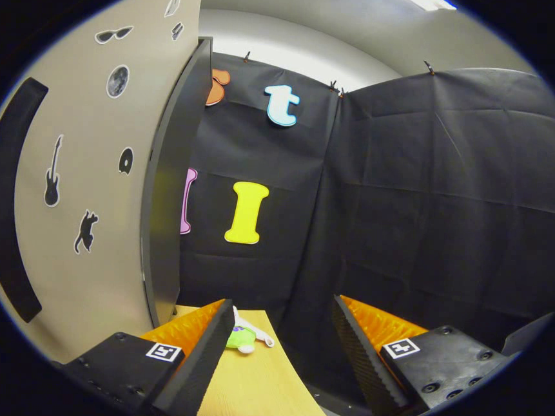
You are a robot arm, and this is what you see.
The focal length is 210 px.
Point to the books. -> Not in this picture.
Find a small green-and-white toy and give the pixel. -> [244, 338]
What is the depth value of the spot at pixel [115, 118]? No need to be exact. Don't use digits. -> Six inches.
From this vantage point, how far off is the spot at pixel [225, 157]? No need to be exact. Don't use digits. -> Thirty-two inches.
